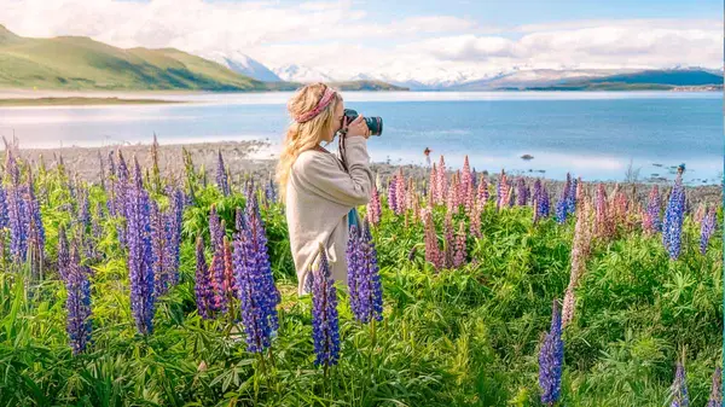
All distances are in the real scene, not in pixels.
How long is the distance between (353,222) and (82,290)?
1.87m

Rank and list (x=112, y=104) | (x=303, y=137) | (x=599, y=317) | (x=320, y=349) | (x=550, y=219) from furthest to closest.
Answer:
(x=112, y=104), (x=550, y=219), (x=599, y=317), (x=303, y=137), (x=320, y=349)

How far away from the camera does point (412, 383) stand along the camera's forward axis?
11.0ft

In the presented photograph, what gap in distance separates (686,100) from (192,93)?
50.3 meters

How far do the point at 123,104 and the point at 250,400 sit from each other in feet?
123

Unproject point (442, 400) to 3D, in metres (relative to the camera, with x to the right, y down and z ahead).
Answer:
(0.39, 0.96, 3.50)

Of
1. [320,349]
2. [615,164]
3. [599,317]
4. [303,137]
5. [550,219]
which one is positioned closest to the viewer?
[320,349]

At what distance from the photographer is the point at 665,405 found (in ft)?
12.4

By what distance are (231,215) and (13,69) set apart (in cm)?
3449

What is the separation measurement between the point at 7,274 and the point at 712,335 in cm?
487

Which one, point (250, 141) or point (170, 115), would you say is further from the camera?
point (170, 115)

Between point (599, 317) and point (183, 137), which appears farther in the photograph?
point (183, 137)

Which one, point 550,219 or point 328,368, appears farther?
point 550,219

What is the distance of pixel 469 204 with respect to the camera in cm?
653

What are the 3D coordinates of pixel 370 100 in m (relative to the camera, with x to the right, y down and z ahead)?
(0.79, -10.35, 72.12)

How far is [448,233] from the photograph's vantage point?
18.3 feet

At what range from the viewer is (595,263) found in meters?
5.80

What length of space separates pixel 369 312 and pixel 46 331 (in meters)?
1.81

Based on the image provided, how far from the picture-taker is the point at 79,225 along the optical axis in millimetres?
6254

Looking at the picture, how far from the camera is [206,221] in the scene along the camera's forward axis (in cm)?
693

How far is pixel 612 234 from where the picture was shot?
256 inches

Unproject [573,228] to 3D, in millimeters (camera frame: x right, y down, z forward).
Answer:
(2003, 241, 6801)

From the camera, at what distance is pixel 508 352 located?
5012mm
